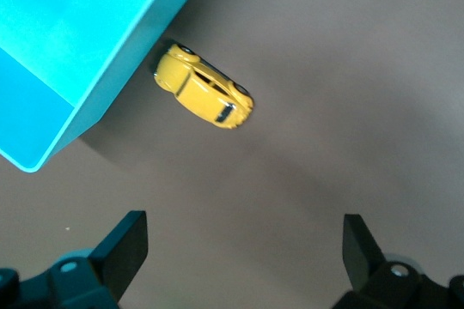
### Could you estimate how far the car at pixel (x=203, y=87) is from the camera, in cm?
Looks like 32.8cm.

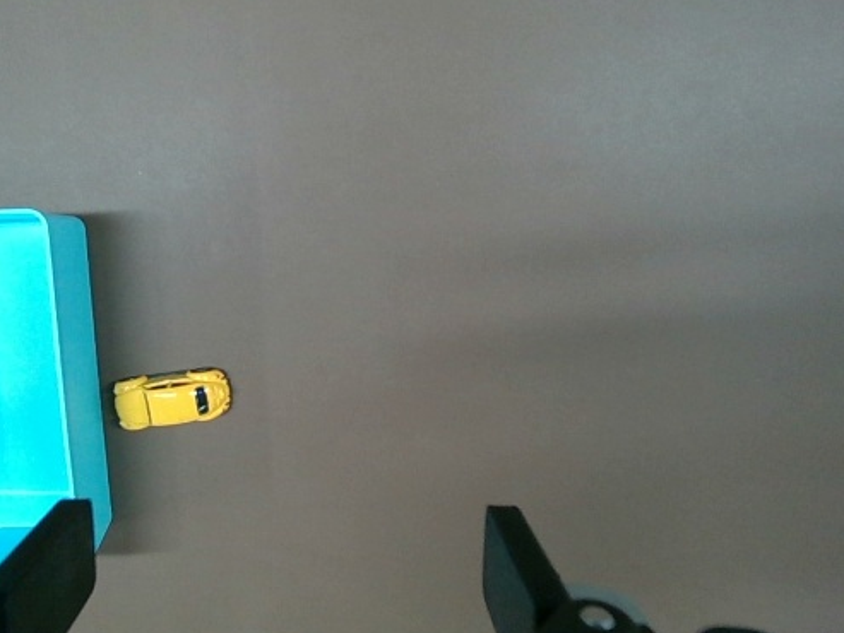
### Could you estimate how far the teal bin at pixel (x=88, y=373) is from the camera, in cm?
Looks like 59.3cm.

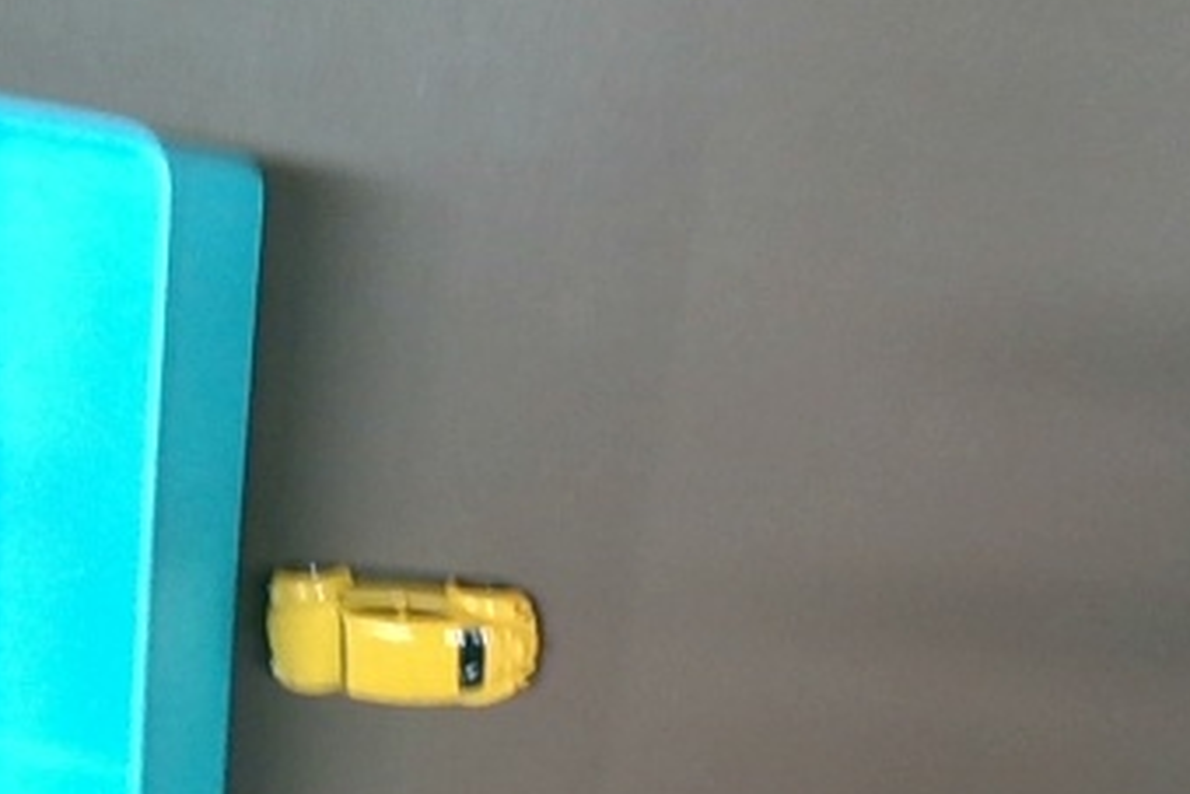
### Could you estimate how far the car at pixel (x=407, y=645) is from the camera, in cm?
Looks like 51.8cm.

